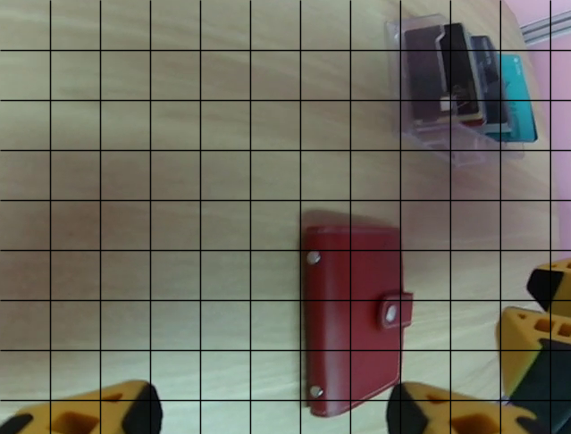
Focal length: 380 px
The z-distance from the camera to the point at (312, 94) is 22 cm.
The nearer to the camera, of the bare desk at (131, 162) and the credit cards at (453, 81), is the bare desk.
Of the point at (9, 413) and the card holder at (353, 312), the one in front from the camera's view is the point at (9, 413).
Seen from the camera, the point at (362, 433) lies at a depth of 22 cm.
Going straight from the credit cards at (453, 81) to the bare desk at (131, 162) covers 23 cm.
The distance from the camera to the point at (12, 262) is 12 cm.
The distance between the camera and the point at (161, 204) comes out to 16 cm.
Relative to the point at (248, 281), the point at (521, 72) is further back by 8 cm.
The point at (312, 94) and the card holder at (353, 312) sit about 13 cm from each other.
